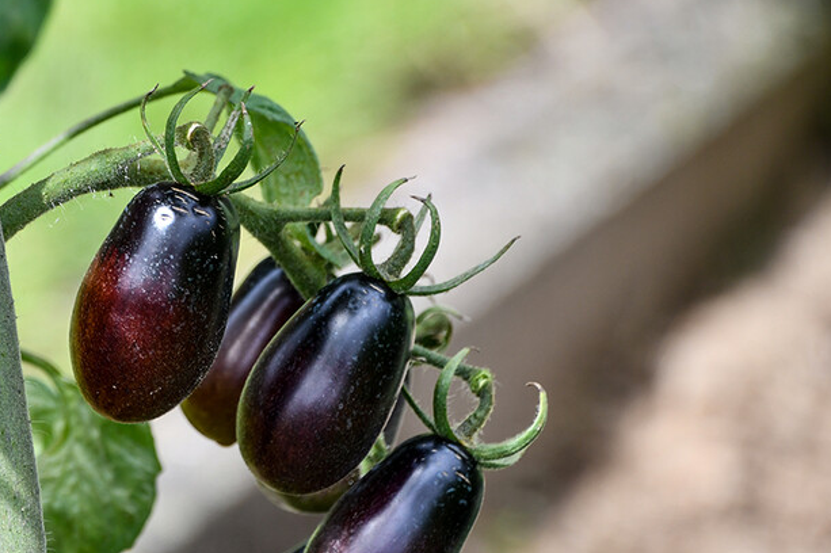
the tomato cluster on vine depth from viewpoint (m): 0.40
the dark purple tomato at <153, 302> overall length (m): 0.04
